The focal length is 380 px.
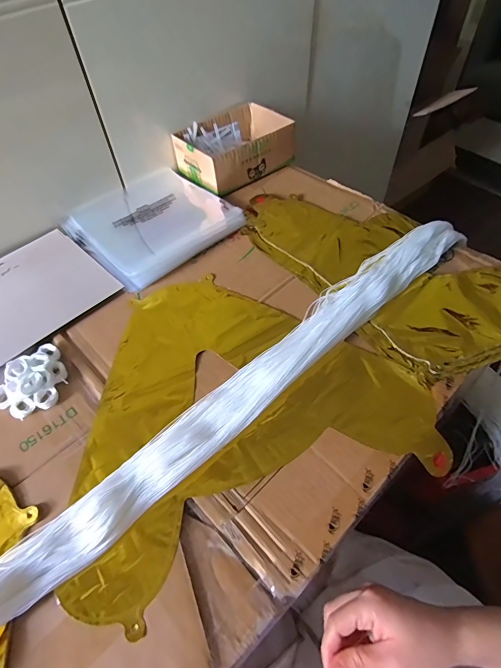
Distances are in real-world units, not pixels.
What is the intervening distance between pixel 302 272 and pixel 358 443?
9.62 inches

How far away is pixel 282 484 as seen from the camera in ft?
1.211

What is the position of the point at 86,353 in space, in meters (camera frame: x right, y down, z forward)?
(-0.203, 0.024, 0.465)

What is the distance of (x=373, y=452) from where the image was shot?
1.273ft

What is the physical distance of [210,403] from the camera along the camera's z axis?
402 mm

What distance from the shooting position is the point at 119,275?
0.533 m

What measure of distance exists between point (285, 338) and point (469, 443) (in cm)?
39.6

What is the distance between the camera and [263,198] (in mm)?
629

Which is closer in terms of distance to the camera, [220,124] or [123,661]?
[123,661]

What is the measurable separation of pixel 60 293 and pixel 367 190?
1.256 meters

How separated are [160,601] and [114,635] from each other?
0.131 ft

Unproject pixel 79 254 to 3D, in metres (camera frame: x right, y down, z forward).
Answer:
(-0.255, -0.119, 0.560)

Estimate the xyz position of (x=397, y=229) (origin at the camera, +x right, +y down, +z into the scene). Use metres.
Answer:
(0.230, -0.163, 0.588)

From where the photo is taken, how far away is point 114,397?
0.423 metres

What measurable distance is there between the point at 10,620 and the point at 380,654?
29.7cm

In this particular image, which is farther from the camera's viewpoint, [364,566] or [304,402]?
[364,566]

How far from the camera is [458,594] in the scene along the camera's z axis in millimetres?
462

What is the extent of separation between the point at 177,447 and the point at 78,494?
0.349ft

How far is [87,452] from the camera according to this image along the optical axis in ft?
1.275

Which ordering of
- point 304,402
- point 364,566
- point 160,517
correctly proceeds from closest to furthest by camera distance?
point 160,517 < point 304,402 < point 364,566

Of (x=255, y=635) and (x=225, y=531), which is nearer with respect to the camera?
(x=255, y=635)

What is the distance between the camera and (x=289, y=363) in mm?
422

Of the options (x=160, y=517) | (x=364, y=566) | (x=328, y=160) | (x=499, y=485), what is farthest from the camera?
(x=328, y=160)
